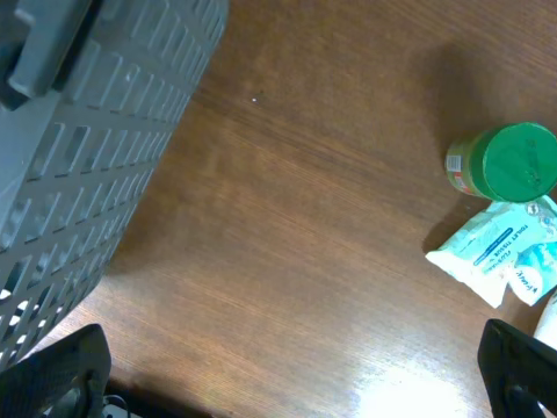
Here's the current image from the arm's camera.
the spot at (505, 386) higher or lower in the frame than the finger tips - lower
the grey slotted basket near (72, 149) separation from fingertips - 15.2 centimeters
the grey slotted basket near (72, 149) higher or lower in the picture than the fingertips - higher
